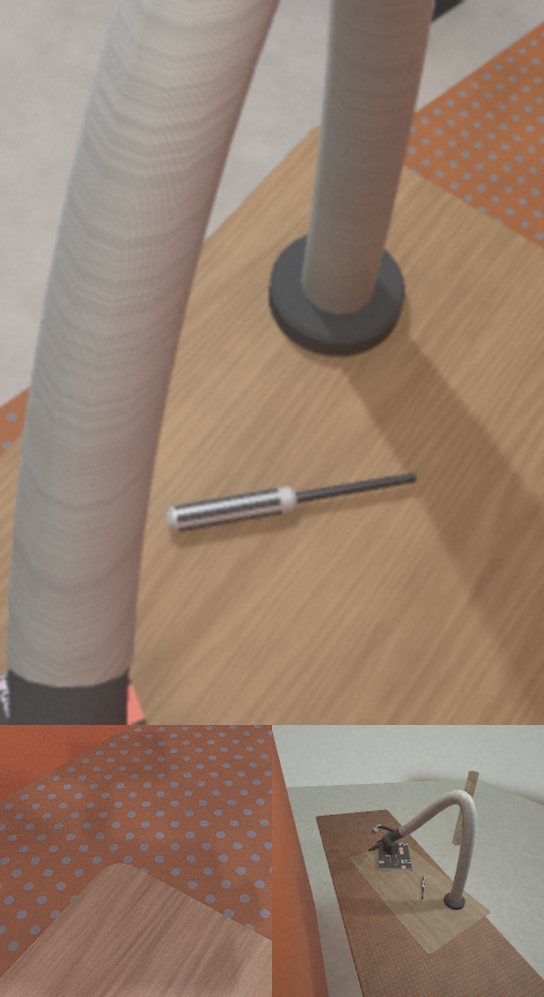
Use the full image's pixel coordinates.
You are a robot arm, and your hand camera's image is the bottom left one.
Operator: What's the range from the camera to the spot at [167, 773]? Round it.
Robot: 28 cm
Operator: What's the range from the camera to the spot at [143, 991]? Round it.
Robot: 18 cm
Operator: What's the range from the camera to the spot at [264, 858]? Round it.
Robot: 22 cm
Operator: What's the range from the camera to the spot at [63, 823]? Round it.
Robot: 26 cm
